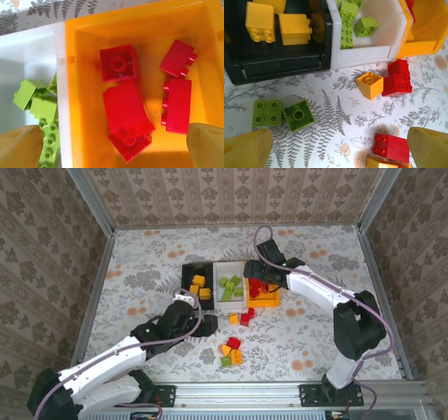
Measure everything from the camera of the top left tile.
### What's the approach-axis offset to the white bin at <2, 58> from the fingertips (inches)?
4.9 inches or so.

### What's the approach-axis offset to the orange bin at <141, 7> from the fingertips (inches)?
3.0 inches or so.

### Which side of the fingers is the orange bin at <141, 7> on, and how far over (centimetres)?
2.1 centimetres right, more or less.

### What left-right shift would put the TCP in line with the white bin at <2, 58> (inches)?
Looks like 5.0 inches left.

